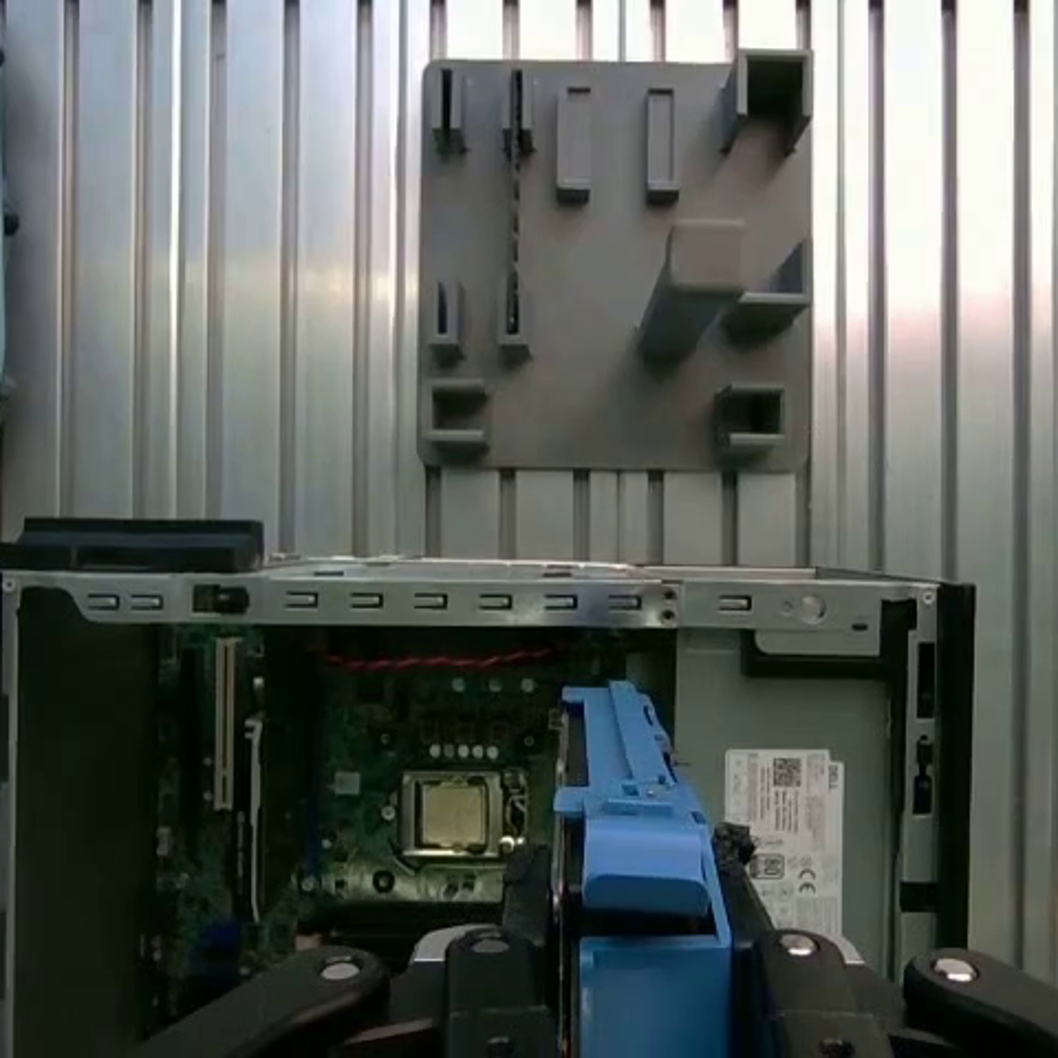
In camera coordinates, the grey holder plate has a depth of 447 mm.
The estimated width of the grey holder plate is 199 mm.
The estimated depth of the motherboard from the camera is 450 mm.
